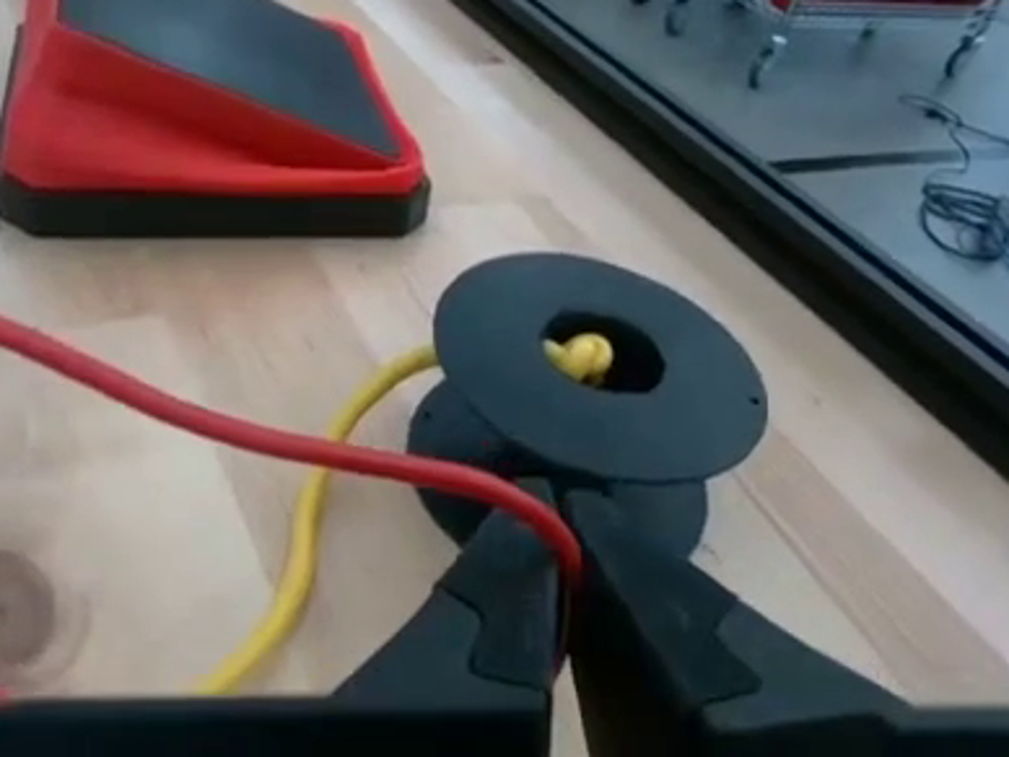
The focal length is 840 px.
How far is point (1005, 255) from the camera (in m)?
2.12
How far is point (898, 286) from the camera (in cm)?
24.3
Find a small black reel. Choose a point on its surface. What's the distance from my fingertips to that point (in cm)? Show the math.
Where the fingertips would meet: pixel (562, 521), depth ≈ 10.9 cm
Small black reel: pixel (636, 436), depth ≈ 14.9 cm
Ahead = object depth - fingertip depth = 14.9 - 10.9 = 4.0 cm
Right of the fingertips ≈ 1.7 cm
Down from the fingertips ≈ -0.8 cm
Distance = sqrt(ahead^2 + right^2 + down^2) = sqrt(4.0^2 + 1.7^2 + (-0.8)^2) = 4.4 cm
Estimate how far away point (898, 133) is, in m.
2.64
